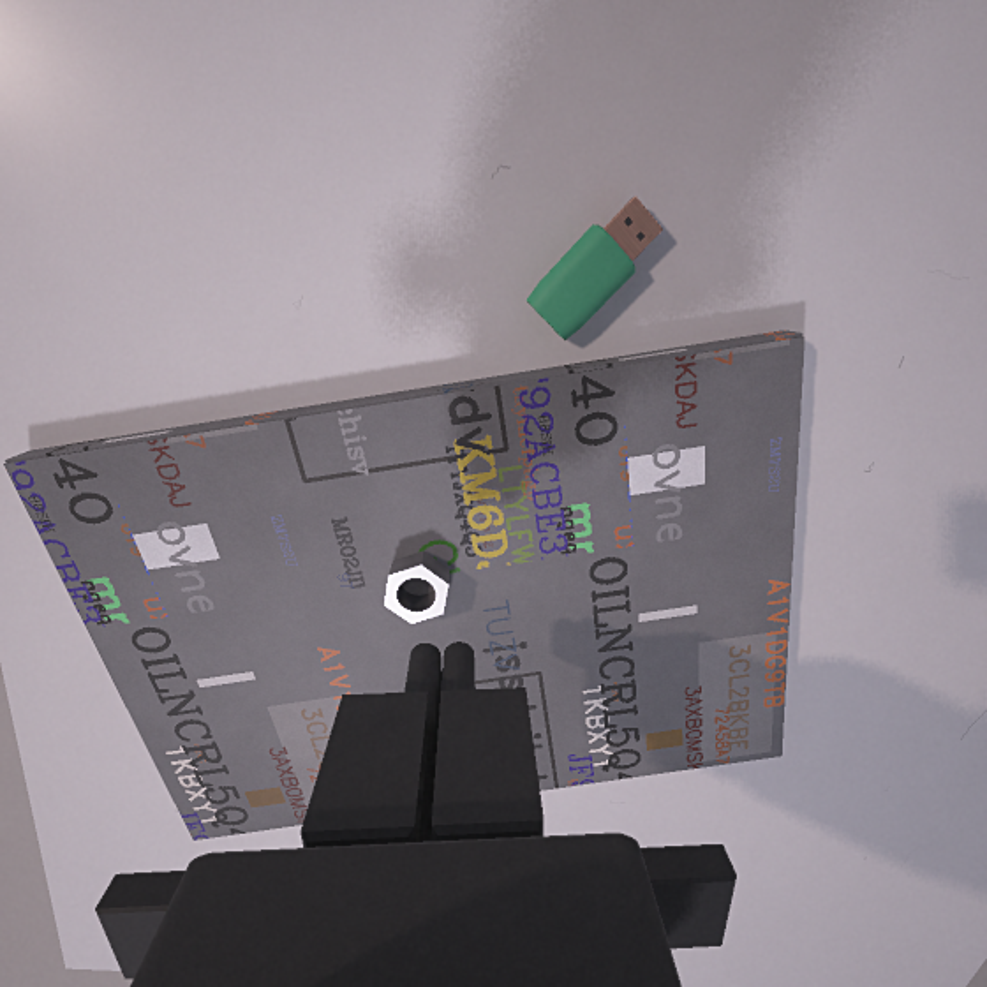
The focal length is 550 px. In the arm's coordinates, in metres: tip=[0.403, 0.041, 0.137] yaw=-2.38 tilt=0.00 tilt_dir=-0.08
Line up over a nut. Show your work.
Nut: at (413, 601)
Spot straight below the gripper: (449, 579)
Offset right in the picture ≈ -0.013 m
Offset up in the picture ≈ -0.005 m
Picture right, in the arm's axes = (cos(yaw), sin(yaw)) = (cos(-2.38), sin(-2.38)) = (-0.724, -0.690)
Picture up, in the arm's axes = (-sin(yaw), cos(yaw)) = (0.690, -0.724)
Move = offset right × picture right + offset up × picture up = -0.013 × (-0.724, -0.690) + (-0.005) × (0.690, -0.724) = (0.006, 0.013) m
Goal = tip + move = (0.403, 0.041) + (0.006, 0.013) = (0.409, 0.054) m
Length of the move = √(0.006² + 0.013²) = 0.014 m
Already lined up (within 0.02 m)? 0.014 < 0.02, so yes
